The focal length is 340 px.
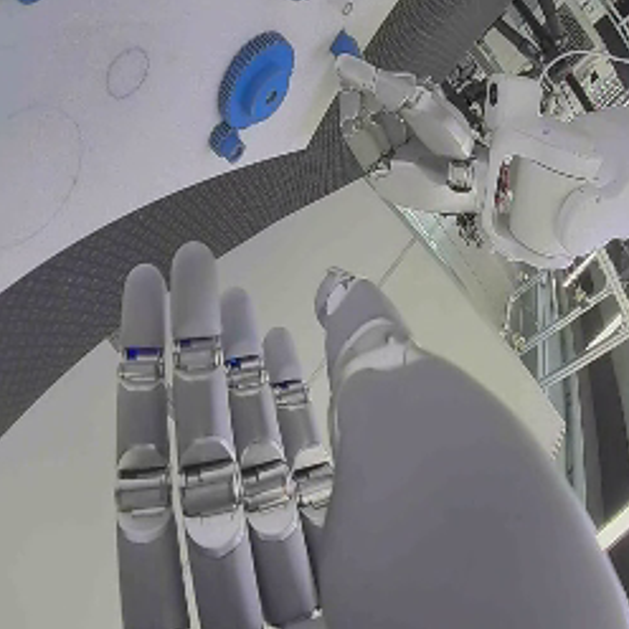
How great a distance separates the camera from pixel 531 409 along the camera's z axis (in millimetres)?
1091

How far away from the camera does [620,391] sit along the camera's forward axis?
1957mm

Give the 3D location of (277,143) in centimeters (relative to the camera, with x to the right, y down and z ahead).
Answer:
(-4.1, -14.2, 35.0)

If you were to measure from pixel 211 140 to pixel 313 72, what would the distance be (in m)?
0.11

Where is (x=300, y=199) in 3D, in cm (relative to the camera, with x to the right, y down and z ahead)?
(-2.5, -14.7, 54.7)

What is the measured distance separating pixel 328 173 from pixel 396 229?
916 mm

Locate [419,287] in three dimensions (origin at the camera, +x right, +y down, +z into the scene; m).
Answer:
(0.402, -0.090, 1.293)

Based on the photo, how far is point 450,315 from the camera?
1.24 metres

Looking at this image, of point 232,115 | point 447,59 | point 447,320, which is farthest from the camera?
point 447,320

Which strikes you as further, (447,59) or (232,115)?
(447,59)

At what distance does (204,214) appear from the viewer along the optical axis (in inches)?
13.26

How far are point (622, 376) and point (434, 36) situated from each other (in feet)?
9.32

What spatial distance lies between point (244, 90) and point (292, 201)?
30.9cm

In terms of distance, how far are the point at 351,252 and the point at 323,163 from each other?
0.83 meters

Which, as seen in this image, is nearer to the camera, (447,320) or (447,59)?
(447,59)

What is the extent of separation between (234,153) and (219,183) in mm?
65

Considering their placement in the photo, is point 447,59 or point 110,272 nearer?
point 110,272

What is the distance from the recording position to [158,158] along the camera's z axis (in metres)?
0.22

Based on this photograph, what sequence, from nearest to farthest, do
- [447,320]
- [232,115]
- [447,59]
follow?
[232,115]
[447,59]
[447,320]

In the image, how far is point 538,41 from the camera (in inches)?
23.34

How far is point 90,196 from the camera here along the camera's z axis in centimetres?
18.8

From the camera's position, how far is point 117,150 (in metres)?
0.18

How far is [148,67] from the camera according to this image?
161 millimetres
